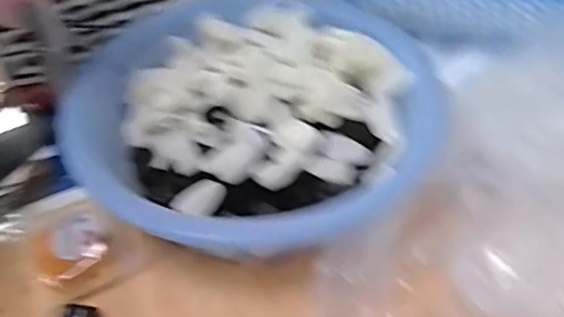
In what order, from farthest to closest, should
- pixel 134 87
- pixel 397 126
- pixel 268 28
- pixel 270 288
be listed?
pixel 268 28 → pixel 134 87 → pixel 397 126 → pixel 270 288

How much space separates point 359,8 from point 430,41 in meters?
0.09

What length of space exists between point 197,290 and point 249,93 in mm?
204

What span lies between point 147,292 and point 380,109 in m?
0.28

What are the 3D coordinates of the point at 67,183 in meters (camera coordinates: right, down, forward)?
(-0.227, 0.026, 0.578)

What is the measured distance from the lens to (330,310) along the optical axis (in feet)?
1.46

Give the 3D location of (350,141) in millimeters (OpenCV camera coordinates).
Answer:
(66, -18, 550)

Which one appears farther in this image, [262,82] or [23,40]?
[23,40]

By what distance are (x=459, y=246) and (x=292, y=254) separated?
0.439 ft

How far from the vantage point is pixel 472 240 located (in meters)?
0.45

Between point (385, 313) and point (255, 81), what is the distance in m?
0.26

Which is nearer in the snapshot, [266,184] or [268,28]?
[266,184]

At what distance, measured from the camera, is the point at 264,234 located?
414mm

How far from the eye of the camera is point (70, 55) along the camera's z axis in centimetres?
69.5

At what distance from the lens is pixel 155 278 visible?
0.51 m

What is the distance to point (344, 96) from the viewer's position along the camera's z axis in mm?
556

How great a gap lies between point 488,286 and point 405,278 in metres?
0.06

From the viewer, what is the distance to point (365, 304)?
443 millimetres

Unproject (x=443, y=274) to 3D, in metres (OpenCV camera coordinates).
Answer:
(0.124, 0.089, 0.446)

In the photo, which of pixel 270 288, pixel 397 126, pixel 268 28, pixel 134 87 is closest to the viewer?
pixel 270 288

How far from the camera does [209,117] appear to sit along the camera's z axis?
56.9 centimetres

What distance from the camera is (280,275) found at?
480 millimetres

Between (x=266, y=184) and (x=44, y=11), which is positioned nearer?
(x=266, y=184)
